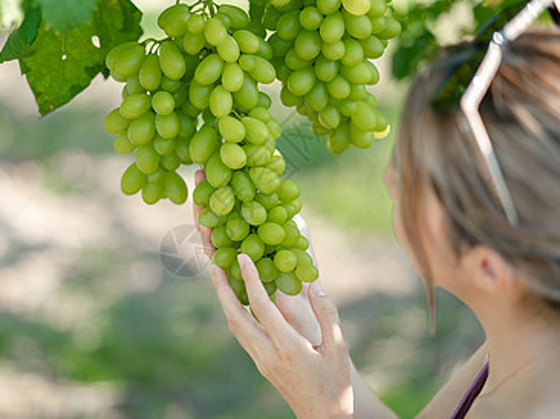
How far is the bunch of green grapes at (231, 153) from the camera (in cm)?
153.3
